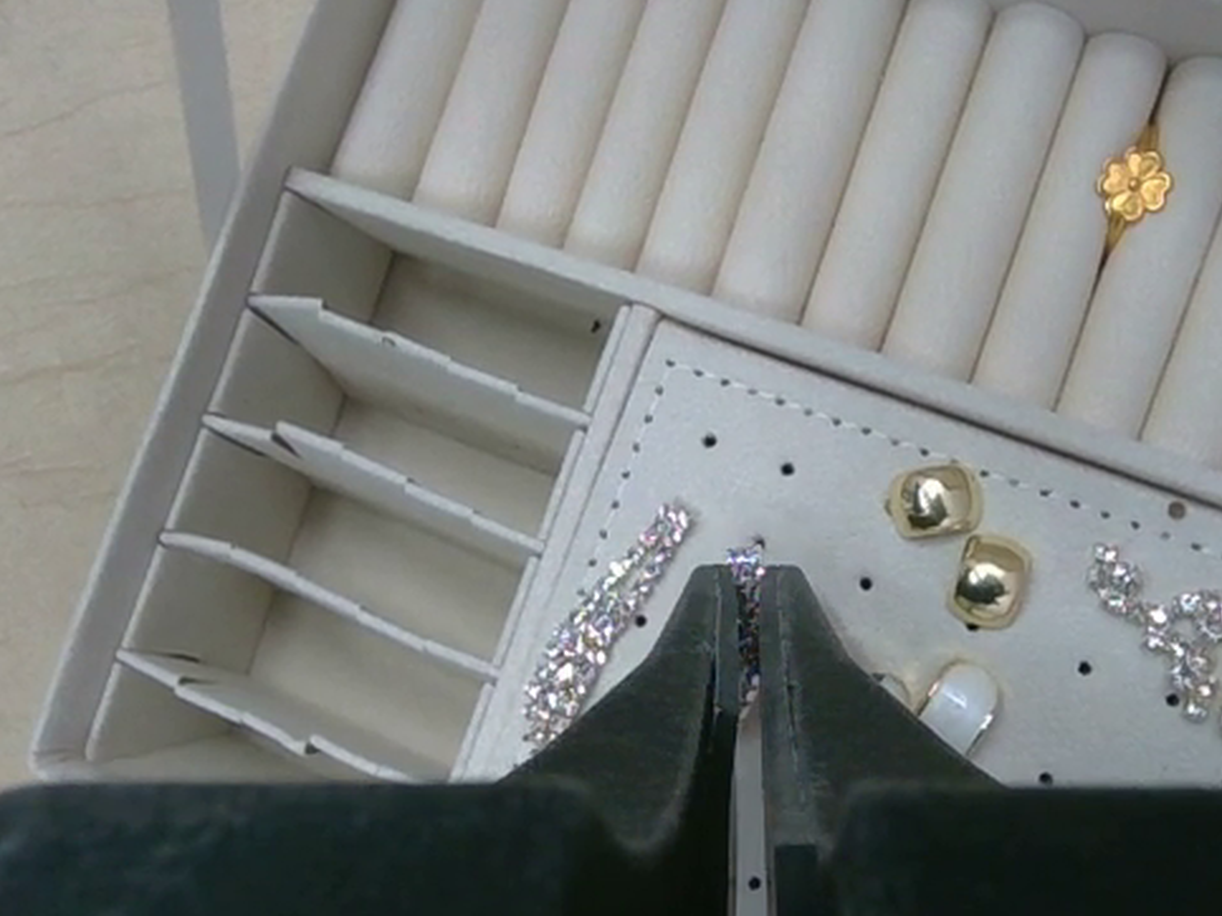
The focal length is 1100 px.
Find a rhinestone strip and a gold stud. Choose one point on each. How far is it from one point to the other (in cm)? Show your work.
Rhinestone strip: at (580, 643), depth ~ 16.0 cm
Gold stud: at (998, 563), depth ~ 15.3 cm
Difference across the image ~ 6.0 cm
Depth difference = 16.0 - 15.3 = 0.7 cm
Straight-line distance = sqrt(difference across the image**2 + depth difference**2) = sqrt(6.0**2 + 0.7**2) = 6.0 cm
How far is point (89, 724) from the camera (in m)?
0.171
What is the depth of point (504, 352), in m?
0.198
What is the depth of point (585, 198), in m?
0.176
